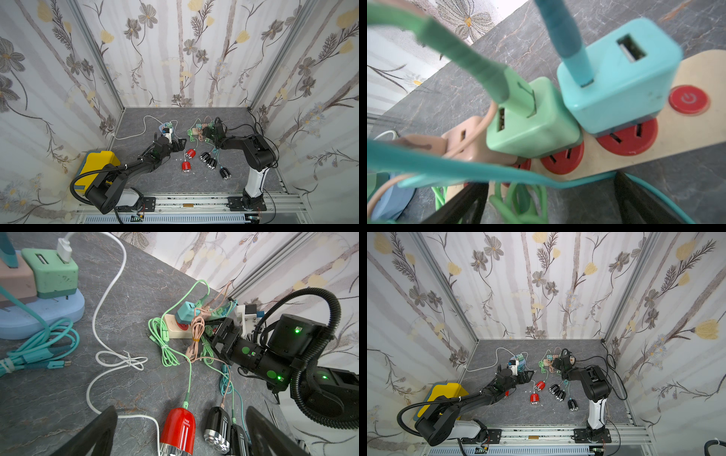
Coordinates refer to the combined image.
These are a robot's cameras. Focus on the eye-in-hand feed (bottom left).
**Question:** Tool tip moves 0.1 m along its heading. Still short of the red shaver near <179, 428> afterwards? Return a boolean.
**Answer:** False

